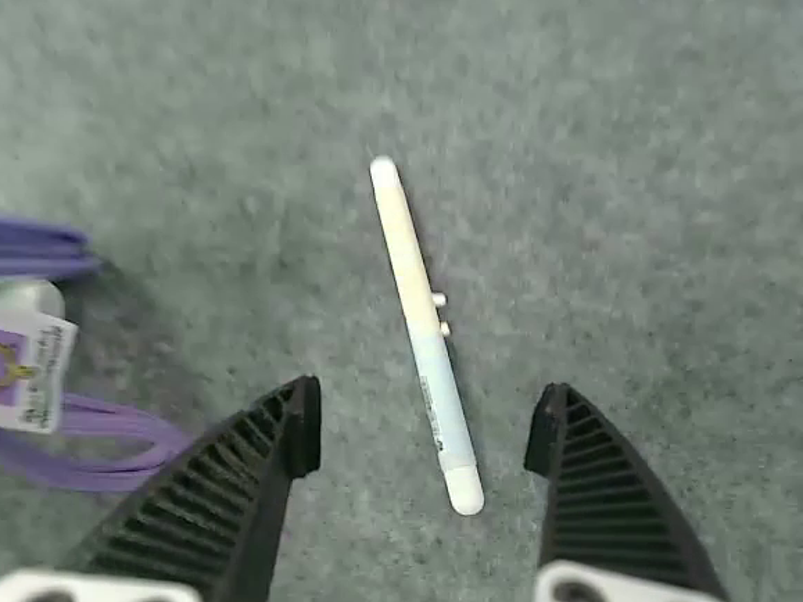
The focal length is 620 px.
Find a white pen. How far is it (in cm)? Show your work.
Pixel: (408, 276)
Edge pixels: (387, 157), (475, 514)
Size in pixels = √((475 − 387)² + (514 − 157)²) = 368 px
Real size ≈ 14.6 cm
Depth = focal length × real size ÷ size in pixels = 620 × 14.6 ÷ 368 = 24.6 cm
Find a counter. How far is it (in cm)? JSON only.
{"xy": [637, 151], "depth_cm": 27.2}
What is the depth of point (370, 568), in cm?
20.9
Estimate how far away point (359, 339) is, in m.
0.24
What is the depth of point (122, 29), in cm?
31.2
